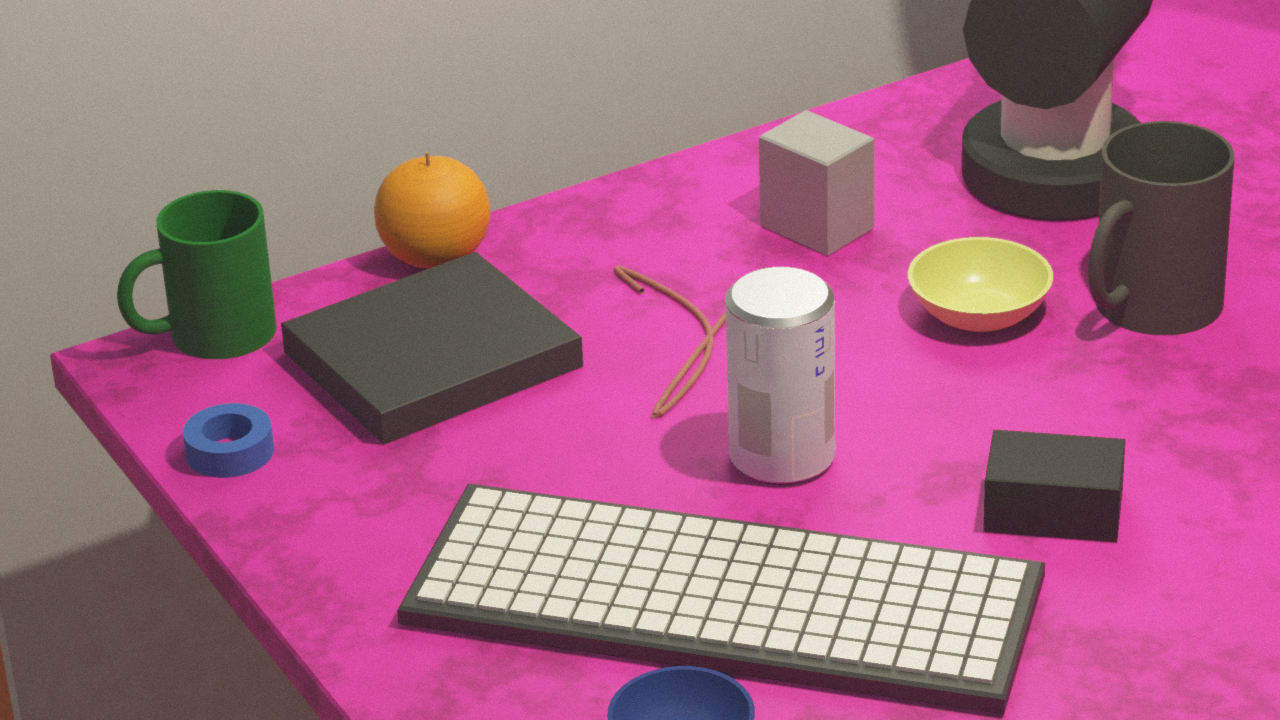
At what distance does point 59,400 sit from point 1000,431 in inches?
31.43

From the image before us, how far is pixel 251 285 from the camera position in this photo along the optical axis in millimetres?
2120

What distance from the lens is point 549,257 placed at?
223.2 cm

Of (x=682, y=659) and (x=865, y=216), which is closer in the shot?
(x=682, y=659)

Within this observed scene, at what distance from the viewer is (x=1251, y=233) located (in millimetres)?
2224

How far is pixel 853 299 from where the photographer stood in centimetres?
217.2

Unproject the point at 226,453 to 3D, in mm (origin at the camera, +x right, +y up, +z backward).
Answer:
(-258, -58, -2014)

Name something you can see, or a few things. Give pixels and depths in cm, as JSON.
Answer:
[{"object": "mug", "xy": [209, 276], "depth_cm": 210.3}]

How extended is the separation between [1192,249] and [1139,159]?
85 millimetres

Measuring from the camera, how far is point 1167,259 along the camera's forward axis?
6.851 ft

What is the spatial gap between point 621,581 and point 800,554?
0.108m

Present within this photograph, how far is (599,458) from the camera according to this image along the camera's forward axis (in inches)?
79.78

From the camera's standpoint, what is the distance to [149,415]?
2.086 m

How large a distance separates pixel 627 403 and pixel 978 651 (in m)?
0.350

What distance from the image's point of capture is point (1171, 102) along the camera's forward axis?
2383 mm

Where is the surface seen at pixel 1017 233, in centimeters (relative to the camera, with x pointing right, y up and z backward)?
(26.1, 8.7, -223.5)

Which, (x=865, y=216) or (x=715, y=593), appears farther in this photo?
(x=865, y=216)
